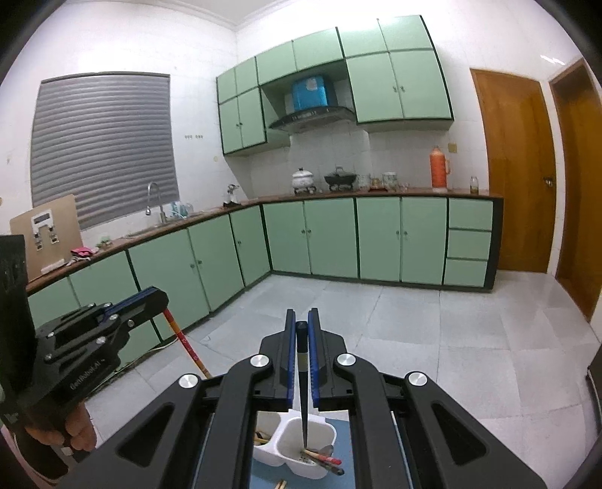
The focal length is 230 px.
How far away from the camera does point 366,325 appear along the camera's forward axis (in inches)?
56.18

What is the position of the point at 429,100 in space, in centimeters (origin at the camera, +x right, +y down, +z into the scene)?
(96.0, -116.7, 124.0)

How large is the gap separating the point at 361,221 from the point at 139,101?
230.2 cm

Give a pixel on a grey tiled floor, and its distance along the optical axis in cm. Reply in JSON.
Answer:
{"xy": [414, 339], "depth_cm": 120.0}

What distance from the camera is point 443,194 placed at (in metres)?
1.387

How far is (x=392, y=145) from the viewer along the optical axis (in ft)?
6.253

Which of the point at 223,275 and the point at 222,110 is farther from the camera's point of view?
the point at 222,110

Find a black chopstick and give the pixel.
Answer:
[303, 391]

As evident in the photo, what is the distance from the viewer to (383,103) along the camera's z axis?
1423 millimetres

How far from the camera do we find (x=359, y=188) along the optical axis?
1.946m

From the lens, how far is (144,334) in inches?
48.13

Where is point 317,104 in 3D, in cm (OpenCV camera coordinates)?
(15.5, -140.8, 181.4)

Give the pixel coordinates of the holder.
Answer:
[290,461]

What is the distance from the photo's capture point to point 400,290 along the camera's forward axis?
5.816 feet

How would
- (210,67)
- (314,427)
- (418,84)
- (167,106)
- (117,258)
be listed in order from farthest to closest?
(210,67), (167,106), (418,84), (117,258), (314,427)

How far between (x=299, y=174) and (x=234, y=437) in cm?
226.6

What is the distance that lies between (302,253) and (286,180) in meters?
0.965

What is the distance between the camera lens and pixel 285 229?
2184 millimetres

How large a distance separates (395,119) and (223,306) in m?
2.090

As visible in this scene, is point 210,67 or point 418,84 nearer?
point 418,84
